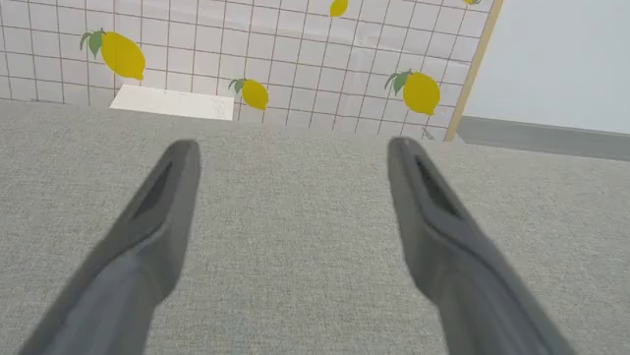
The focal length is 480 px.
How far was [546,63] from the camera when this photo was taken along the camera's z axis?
1180mm

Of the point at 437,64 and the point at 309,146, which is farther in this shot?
the point at 437,64

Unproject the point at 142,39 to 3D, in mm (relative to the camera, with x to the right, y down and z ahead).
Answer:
(-328, -260, 866)

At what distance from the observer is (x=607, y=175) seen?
0.49 meters

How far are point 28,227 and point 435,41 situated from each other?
820mm

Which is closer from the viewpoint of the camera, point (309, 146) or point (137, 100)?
point (309, 146)

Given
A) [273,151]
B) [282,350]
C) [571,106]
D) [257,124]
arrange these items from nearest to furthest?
[282,350]
[273,151]
[257,124]
[571,106]

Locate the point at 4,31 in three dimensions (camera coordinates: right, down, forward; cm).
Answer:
(-58.0, -26.9, 82.4)

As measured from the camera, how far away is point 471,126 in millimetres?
1266

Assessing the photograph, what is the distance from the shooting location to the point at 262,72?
931mm

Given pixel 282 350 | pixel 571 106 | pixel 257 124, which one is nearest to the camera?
pixel 282 350

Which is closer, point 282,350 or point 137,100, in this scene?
point 282,350

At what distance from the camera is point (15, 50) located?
848mm

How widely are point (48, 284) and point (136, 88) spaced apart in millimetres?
737

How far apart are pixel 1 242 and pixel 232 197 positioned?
145mm

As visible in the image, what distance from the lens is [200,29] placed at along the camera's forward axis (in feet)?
2.85

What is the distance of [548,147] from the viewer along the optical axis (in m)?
1.32

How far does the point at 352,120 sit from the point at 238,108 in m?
0.24

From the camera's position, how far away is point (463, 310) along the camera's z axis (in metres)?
0.09

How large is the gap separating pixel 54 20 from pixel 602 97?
1.28 metres

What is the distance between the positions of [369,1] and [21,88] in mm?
696

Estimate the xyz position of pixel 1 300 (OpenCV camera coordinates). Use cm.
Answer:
(-16.2, 6.4, 24.2)

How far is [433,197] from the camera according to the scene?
0.11 meters
